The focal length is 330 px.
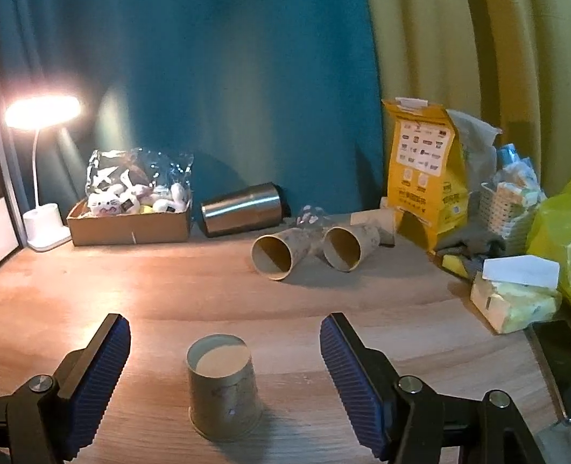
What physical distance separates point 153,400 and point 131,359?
7.0 cm

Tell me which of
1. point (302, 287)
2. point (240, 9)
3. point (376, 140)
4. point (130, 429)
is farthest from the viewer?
point (376, 140)

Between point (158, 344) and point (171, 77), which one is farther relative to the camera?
point (171, 77)

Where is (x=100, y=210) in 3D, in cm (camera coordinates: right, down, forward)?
(-35.1, -4.2, 56.5)

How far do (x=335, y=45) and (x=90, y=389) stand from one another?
2.301ft

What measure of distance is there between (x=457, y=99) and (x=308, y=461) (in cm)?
73.3

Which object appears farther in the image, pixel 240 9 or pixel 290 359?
pixel 240 9

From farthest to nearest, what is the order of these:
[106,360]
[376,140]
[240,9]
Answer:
[376,140] > [240,9] > [106,360]

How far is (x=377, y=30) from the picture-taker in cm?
59.7

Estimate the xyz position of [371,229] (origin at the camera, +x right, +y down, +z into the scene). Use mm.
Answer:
(146, -5, 547)

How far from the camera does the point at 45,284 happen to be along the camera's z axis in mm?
460

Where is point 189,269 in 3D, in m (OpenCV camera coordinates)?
(-0.158, 0.063, 0.533)

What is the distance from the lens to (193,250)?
1.943 feet

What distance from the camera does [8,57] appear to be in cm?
43.8

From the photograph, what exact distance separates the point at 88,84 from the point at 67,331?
496mm

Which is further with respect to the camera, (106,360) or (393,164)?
(393,164)

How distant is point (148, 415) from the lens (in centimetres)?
26.9

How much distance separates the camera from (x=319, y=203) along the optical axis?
74.2 centimetres

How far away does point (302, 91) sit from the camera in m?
0.639

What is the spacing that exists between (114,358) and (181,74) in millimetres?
629

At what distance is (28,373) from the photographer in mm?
281

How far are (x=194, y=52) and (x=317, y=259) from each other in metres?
0.461

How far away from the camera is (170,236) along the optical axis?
614mm
